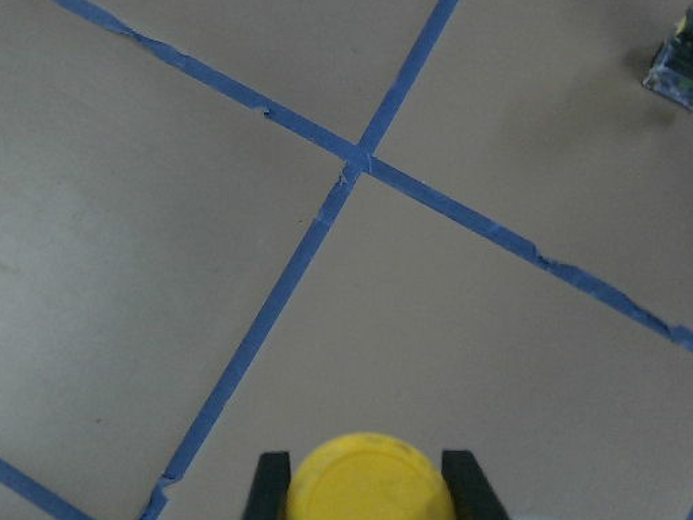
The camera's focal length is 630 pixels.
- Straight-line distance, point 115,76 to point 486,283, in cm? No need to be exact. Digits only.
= 24
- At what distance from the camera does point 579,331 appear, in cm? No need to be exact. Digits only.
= 33
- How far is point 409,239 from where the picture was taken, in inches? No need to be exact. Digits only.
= 13
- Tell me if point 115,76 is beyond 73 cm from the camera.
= No.
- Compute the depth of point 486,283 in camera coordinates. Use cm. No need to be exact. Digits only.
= 34
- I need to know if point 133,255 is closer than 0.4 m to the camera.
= Yes.
